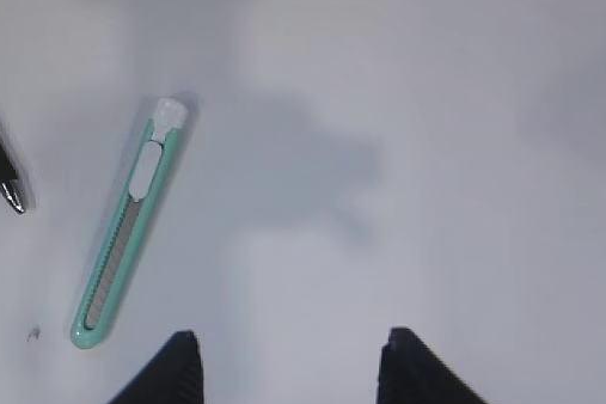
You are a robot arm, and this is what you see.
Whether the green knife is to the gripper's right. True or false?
false
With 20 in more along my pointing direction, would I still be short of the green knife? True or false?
false
